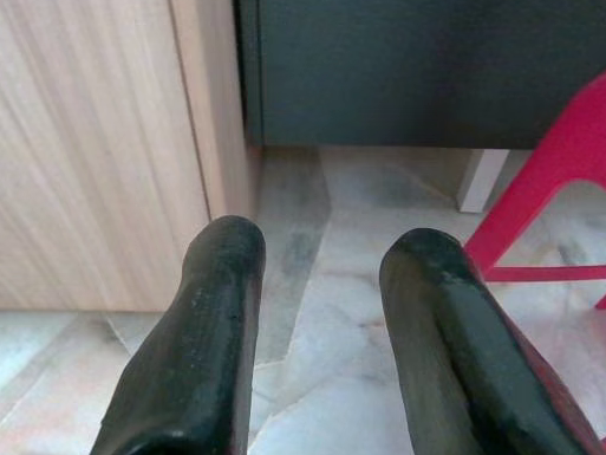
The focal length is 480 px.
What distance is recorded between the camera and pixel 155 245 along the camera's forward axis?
474 millimetres

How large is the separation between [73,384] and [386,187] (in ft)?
1.945

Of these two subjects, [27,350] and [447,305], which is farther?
[27,350]

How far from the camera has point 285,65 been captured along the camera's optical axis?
19.98 inches

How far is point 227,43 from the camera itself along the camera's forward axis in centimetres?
42.7

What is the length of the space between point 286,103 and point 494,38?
0.223 meters

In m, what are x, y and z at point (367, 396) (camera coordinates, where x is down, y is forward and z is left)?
(0.219, 0.626, -0.083)

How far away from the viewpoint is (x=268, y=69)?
509 millimetres

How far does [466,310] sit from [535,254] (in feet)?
2.620

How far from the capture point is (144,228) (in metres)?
0.453

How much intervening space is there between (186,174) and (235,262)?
0.329 m

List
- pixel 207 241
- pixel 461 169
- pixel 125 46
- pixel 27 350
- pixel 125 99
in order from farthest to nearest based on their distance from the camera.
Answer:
pixel 461 169 > pixel 27 350 > pixel 125 99 > pixel 125 46 > pixel 207 241

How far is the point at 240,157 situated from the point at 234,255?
18.24 inches

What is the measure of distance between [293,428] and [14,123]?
17.86 inches

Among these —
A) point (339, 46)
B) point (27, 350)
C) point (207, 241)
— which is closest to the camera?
point (207, 241)

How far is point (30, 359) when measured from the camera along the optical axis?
63.7cm

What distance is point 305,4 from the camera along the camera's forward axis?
0.459m

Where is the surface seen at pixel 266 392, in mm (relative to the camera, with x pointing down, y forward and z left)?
(214, 621, 48)

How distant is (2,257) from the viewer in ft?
1.615

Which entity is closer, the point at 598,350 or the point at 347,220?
the point at 598,350

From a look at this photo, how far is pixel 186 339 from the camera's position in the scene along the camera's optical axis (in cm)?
6.1

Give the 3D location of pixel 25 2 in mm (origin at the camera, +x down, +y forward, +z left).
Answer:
(-136, 285, 168)

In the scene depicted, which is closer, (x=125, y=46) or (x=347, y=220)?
(x=125, y=46)
